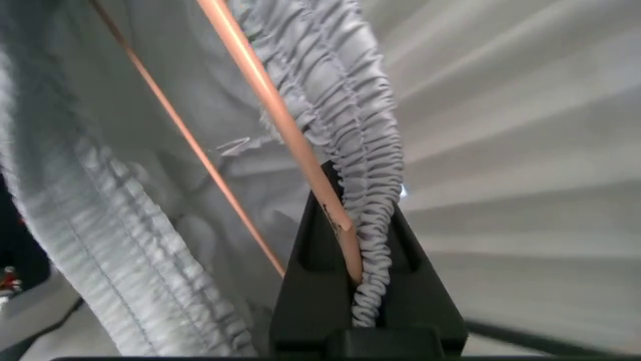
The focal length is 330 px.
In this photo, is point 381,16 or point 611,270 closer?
point 611,270

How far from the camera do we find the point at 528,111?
921mm

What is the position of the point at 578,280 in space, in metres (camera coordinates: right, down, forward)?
(0.706, 0.271, 0.858)

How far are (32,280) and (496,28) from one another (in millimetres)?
1326

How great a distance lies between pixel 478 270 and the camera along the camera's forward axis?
1.11m

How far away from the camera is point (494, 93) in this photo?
39.50 inches

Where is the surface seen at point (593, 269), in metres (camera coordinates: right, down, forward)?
(0.718, 0.232, 0.825)

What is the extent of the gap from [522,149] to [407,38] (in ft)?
2.02

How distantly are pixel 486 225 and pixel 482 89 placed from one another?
17.37 inches

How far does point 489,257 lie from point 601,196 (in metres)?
0.37

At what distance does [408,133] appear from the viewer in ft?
4.35

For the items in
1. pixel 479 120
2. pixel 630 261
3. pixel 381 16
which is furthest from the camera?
pixel 381 16

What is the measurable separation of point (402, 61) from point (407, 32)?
10.8 cm

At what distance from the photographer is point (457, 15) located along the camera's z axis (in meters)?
1.06

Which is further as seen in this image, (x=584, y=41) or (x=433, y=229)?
(x=433, y=229)

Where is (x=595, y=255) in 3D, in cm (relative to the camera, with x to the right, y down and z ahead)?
(71.0, 19.2, 81.0)

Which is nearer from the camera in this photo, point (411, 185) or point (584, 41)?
point (584, 41)

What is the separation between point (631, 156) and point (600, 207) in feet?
0.45

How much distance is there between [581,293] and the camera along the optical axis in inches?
33.72

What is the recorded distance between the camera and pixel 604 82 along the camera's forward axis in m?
0.77

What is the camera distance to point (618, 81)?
0.75 meters

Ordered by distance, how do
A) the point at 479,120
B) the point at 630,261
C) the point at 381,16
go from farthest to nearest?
the point at 381,16, the point at 479,120, the point at 630,261

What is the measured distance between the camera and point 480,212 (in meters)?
1.07
